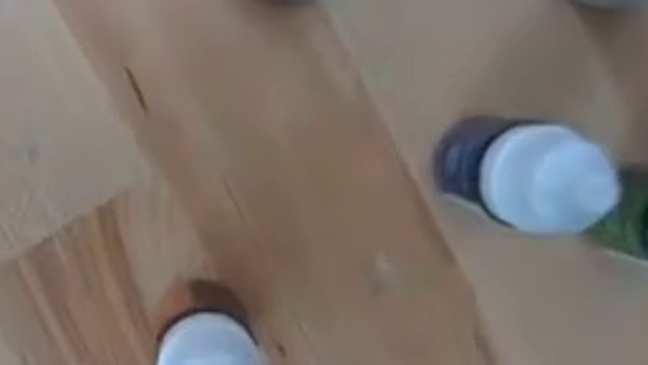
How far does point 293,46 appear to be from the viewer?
0.16 metres

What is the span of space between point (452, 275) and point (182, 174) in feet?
0.20

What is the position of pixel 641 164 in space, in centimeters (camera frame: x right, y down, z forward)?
(6.3, -0.3, 17.7)

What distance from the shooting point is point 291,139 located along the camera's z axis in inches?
6.43

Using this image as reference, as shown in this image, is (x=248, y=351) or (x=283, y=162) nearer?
(x=248, y=351)

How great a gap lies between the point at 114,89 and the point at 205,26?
2.1 centimetres

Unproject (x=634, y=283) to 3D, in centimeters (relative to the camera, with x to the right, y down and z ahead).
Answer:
(6.5, 2.2, 18.2)

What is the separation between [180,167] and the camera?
159 millimetres

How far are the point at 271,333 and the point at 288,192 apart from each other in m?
0.03

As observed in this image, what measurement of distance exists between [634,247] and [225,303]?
7.8 centimetres

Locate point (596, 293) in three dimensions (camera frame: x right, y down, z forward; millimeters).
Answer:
(56, 24, 180)

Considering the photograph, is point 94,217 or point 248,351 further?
point 94,217

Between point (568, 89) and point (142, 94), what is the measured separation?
85mm

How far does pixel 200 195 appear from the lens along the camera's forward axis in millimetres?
161

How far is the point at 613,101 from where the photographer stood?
17.6 centimetres

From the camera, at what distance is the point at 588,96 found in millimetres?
175

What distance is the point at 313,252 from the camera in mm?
167

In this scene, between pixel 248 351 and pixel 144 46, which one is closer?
pixel 248 351

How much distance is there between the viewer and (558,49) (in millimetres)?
173

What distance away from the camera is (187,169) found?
16.0 cm
